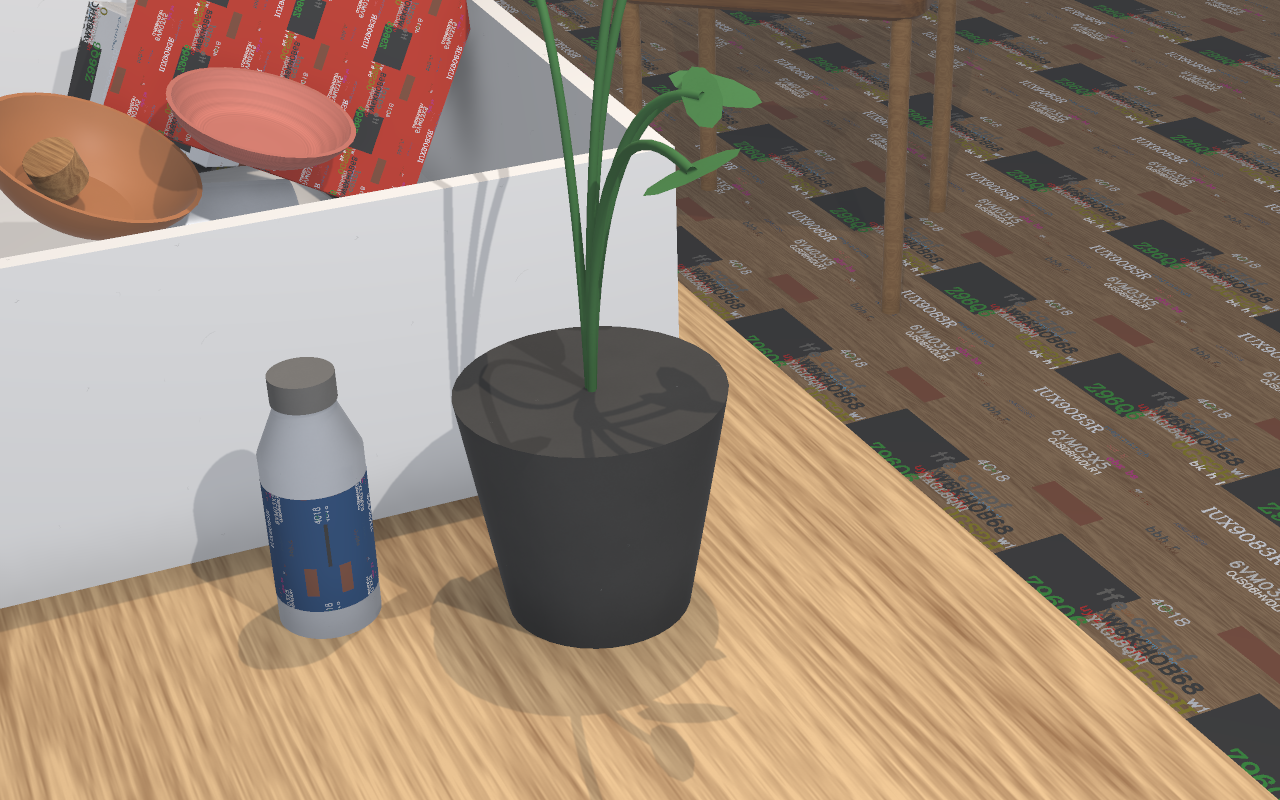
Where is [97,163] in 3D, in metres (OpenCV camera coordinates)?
(-0.326, -0.142, 1.142)

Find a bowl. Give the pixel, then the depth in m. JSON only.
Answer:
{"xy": [259, 118], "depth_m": 1.152}

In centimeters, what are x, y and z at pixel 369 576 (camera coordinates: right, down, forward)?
(-12.4, 8.1, 86.9)

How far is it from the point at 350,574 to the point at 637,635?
0.434ft

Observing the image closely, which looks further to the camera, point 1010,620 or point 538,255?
point 538,255

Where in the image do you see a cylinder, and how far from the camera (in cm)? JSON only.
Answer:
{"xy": [56, 168], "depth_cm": 107.6}

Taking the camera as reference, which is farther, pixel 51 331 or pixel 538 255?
pixel 538 255

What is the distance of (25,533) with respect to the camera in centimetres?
88.6

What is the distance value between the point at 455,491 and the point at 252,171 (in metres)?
0.492

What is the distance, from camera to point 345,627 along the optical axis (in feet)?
2.850

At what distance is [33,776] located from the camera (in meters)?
0.789

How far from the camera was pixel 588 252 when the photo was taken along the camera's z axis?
0.810 metres

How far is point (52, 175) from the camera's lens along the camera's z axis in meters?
1.075

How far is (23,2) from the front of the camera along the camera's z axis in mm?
1353

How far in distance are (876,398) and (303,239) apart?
1689 mm

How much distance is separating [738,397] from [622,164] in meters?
0.347

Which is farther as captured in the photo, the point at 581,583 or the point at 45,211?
the point at 45,211

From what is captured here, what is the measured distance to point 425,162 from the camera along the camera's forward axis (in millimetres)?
1344

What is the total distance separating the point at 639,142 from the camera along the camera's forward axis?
69.6 centimetres
